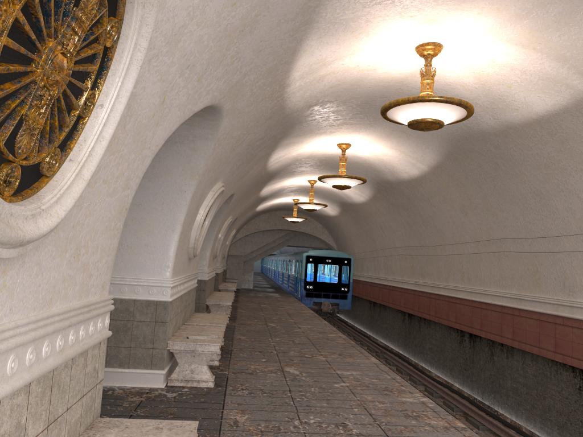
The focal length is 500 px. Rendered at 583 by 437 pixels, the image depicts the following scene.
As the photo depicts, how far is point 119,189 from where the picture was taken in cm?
291

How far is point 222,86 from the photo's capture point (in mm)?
4034

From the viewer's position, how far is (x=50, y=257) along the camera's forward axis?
82.6 inches

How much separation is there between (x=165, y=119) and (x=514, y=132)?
213 inches

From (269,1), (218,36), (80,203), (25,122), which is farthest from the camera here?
(269,1)

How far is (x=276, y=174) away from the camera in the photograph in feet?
42.0

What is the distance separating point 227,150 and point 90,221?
12.6 feet

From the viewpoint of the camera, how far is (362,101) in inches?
300

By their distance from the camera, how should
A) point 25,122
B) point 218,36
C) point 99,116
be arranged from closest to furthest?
point 25,122
point 99,116
point 218,36

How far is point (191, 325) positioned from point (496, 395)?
596 centimetres

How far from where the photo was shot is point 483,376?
996cm

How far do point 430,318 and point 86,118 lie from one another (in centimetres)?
1184

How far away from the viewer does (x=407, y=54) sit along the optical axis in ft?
19.2

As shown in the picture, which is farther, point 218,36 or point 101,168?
point 218,36

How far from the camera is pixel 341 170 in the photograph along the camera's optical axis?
10.4 m

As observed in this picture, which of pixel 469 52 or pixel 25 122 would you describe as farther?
pixel 469 52

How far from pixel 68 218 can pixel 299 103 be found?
16.3 ft

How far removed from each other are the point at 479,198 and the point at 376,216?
6625mm

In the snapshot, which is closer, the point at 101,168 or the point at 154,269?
the point at 101,168

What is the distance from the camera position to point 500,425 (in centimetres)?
782

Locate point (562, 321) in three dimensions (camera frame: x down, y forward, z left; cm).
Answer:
(153, 751, -403)

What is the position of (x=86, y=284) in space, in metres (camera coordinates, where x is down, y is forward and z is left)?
(0.34, 2.65, 1.08)

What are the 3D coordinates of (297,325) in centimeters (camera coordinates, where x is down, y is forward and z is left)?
(260, 1227, -15)
